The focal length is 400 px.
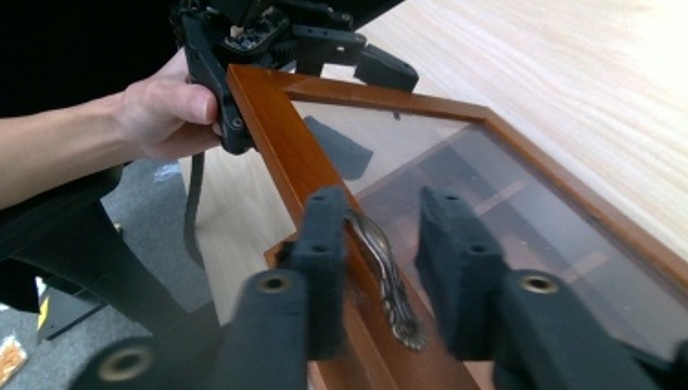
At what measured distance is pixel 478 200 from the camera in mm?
217

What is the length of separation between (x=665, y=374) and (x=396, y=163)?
0.154 meters

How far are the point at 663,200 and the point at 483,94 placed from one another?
17.5 centimetres

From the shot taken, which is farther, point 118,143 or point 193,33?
point 118,143

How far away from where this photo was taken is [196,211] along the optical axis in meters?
0.411

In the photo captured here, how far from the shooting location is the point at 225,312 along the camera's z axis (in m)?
0.344

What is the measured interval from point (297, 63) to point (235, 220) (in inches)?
7.84

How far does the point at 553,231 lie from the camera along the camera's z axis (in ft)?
0.739

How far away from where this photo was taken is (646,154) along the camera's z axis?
11.63 inches

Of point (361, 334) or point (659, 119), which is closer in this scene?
point (361, 334)

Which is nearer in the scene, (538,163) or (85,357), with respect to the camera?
(538,163)

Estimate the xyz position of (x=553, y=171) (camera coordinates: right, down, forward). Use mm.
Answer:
(148, -17, 279)

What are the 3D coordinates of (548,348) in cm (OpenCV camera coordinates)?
(2.9, 2.2, 5.7)

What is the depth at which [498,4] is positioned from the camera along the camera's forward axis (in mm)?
458

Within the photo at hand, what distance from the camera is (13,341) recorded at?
4.721 ft

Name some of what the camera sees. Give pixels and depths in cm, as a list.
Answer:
- small metal handle (390, 286): 10.2 cm

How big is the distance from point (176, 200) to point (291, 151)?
1.541 m

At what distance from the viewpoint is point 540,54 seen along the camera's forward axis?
392 mm
